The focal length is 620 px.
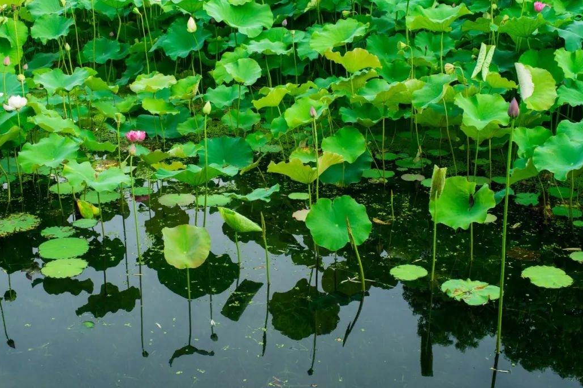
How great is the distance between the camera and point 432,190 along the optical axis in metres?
1.99

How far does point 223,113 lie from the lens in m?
3.77

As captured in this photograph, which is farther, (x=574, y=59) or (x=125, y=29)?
(x=125, y=29)

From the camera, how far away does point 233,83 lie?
4.02m

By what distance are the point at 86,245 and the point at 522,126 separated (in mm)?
1907

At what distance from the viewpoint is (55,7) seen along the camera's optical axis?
4.46m

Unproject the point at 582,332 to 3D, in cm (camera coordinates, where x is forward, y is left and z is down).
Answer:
(186, -87, 41)

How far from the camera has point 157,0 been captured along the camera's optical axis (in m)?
4.17

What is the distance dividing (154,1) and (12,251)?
7.73 ft

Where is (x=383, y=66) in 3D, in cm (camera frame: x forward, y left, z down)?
(320, -48, -66)

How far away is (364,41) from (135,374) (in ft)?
8.86

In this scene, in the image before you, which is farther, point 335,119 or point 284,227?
point 335,119

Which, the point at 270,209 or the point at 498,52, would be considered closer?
the point at 270,209

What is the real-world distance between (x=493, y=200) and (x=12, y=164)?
7.96 ft

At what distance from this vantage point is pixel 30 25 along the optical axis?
5349 millimetres

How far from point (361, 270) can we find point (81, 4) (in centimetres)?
356

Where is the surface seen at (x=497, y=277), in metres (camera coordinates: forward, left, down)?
(2.15, -0.71, 0.29)

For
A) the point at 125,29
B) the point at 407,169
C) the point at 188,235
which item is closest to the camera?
the point at 188,235

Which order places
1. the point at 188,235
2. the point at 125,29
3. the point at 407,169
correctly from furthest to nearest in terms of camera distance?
the point at 125,29, the point at 407,169, the point at 188,235

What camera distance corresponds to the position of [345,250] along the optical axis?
2.34 meters

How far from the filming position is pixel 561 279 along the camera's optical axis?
6.87 ft

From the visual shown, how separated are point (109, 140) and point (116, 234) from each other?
1343mm

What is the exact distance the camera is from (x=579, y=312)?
195 centimetres
